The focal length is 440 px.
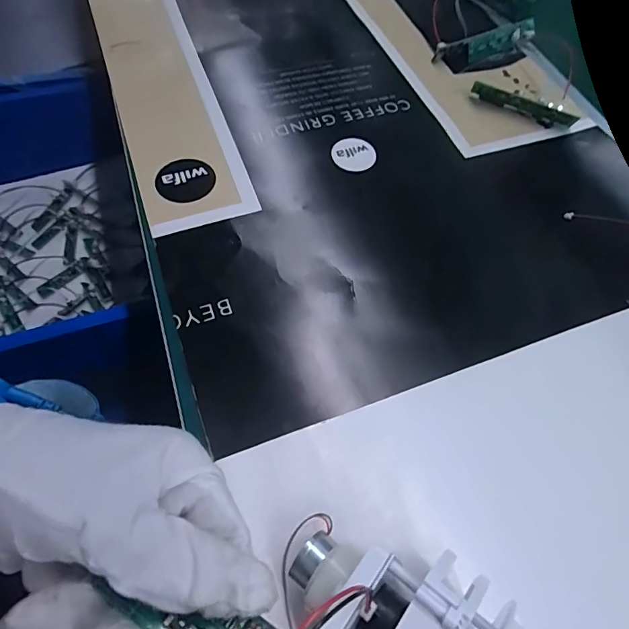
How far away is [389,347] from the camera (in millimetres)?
261

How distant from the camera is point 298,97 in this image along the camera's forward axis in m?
0.368

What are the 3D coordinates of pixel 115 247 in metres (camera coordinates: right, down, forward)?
(-0.296, -0.099, 0.656)

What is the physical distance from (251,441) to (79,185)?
0.660 m

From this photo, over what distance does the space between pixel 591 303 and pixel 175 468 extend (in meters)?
0.265

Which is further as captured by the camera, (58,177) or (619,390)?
(58,177)

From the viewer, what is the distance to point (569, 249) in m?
0.305

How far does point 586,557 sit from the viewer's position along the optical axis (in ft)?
0.786

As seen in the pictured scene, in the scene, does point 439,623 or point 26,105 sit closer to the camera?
point 439,623

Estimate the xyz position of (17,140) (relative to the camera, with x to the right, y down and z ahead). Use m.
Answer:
(-0.449, -0.263, 0.668)

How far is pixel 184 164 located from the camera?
12.62 inches

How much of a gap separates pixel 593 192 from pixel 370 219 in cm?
17.1

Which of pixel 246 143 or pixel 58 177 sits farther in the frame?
pixel 58 177

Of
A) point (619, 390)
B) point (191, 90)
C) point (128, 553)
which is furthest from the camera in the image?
point (191, 90)

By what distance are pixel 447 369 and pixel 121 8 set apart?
43.1cm

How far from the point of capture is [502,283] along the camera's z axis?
289mm

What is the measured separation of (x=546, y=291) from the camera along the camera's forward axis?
0.285m

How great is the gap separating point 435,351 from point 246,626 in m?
0.171

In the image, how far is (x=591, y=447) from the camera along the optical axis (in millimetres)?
250

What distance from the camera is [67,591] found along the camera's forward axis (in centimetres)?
13.4

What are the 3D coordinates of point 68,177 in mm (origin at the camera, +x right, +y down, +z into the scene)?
(-403, -224, 724)

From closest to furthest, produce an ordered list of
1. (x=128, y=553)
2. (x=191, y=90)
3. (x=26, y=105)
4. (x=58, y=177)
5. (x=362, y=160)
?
(x=128, y=553) → (x=362, y=160) → (x=191, y=90) → (x=26, y=105) → (x=58, y=177)

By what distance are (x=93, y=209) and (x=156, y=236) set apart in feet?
1.643
